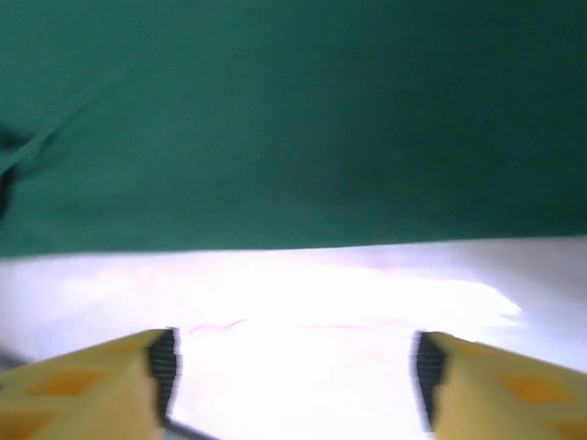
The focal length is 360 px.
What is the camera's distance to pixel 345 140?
0.124 metres

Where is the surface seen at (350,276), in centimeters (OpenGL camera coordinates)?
(2.3, -2.2, -13.9)

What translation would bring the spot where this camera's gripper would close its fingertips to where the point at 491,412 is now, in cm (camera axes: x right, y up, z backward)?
(3.3, 0.0, 3.2)

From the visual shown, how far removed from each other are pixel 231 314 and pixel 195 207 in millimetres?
57

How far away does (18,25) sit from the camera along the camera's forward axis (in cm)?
20.7

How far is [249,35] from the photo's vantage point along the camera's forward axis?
0.133m

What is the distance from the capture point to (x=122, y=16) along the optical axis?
0.535ft

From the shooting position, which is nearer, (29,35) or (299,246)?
(299,246)

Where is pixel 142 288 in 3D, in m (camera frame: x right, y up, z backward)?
(-0.090, -0.041, -0.217)

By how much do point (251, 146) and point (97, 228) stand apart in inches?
5.12

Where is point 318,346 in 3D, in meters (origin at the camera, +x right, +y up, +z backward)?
(0.012, -0.055, -0.157)

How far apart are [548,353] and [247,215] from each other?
0.116 m

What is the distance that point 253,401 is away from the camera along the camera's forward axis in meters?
0.191

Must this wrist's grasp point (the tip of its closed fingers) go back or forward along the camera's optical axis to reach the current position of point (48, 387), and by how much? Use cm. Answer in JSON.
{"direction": "back", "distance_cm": 2.6}

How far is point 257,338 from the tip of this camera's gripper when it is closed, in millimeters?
88

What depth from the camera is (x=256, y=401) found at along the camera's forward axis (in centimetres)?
18.9

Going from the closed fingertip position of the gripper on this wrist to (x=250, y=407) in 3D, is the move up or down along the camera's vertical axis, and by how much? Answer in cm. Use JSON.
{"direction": "down", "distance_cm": 6.7}

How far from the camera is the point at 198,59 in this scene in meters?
0.147

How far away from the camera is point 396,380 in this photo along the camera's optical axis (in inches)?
5.55

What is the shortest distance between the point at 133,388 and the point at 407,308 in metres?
0.094

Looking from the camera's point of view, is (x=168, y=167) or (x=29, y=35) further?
(x=29, y=35)

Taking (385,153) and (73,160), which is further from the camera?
(73,160)

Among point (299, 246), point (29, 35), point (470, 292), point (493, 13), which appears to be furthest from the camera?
point (29, 35)

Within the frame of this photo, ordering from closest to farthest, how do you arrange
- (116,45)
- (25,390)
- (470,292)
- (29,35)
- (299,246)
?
(25,390) < (470,292) < (299,246) < (116,45) < (29,35)

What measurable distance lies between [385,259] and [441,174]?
36mm

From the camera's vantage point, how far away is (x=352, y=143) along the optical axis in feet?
0.405

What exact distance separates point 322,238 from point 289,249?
0.018 metres
